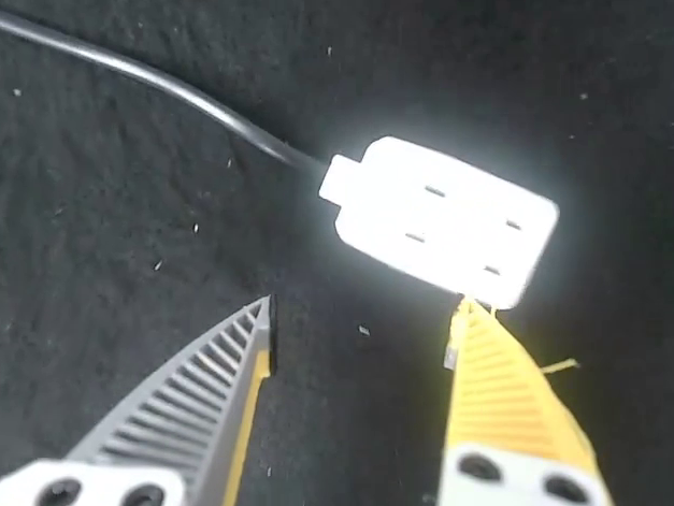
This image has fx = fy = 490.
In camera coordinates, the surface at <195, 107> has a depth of 136 mm.
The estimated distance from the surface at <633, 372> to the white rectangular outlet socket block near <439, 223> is 79 mm.
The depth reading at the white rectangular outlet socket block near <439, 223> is 137 mm.
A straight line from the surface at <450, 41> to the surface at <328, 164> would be 47 mm long.
